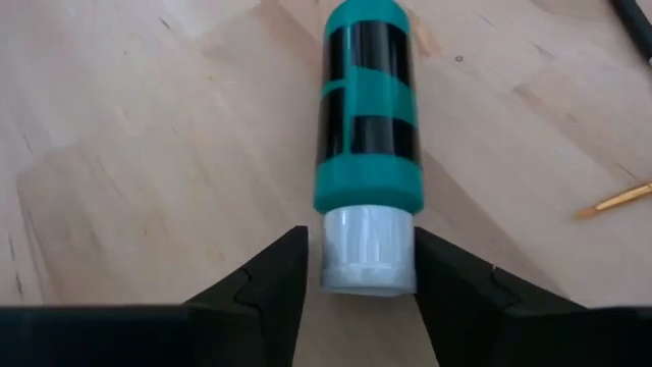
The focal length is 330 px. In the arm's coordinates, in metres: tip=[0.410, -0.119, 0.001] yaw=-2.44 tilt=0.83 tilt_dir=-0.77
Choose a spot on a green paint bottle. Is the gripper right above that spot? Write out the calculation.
Green paint bottle: at (369, 112)
Where the gripper would land: (359, 244)
Error right in the image ~ 0.005 m
Error up in the image ~ 0.028 m
Image right, in the arm's axes = (cos(yaw), sin(yaw)) = (cos(-2.44), sin(-2.44)) = (-0.764, -0.645)
Image up, in the arm's axes = (-sin(yaw), cos(yaw)) = (0.645, -0.764)
Move = error right * image right + error up * image up = 0.005 * (-0.764, -0.645) + 0.028 * (0.645, -0.764) = (0.014, -0.025) m
Goal = tip + move = (0.410, -0.119) + (0.014, -0.025) = (0.424, -0.144) m
Distance to move = sqrt(0.014**2 + (-0.025)**2) = 0.029 m
Lined up (within 0.02 m)? 0.029 >= 0.02, so no
